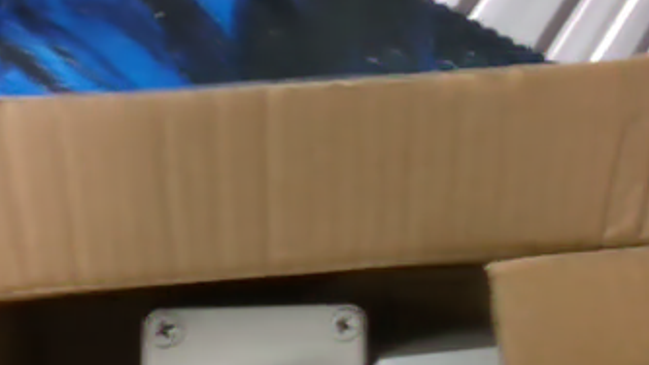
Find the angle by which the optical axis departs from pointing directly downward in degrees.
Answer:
Approx. 9°
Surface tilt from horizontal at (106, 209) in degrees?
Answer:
Approx. 31°
